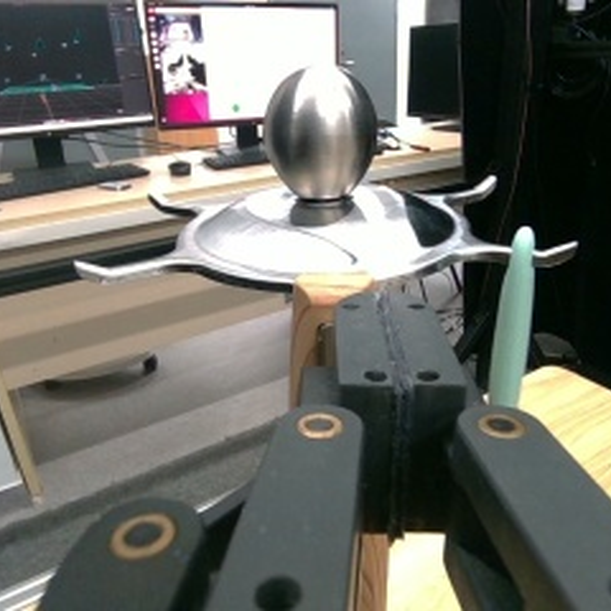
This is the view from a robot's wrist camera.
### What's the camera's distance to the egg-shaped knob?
5.8 inches.

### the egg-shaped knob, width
1.2 inches.

